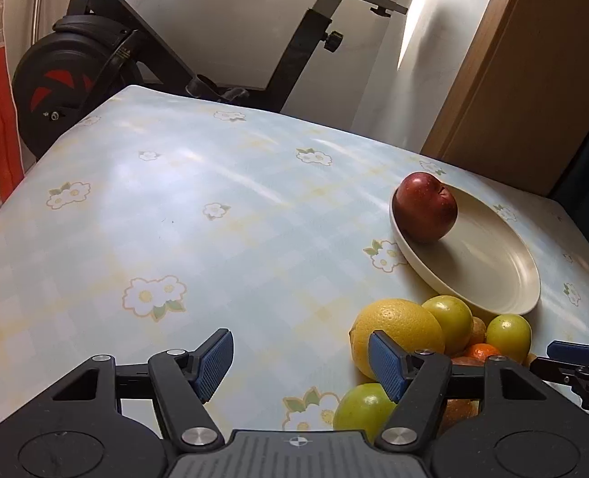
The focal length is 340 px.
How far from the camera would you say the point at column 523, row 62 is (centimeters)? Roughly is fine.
Roughly 41 centimeters from the viewpoint.
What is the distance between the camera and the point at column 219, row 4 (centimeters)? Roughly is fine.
Roughly 84 centimeters from the viewpoint.
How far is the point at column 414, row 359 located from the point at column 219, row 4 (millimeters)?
Looks like 1101 millimeters.
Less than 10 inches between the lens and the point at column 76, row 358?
yes
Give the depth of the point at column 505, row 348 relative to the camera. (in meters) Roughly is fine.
Roughly 0.22 meters.
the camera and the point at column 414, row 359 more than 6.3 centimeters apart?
yes
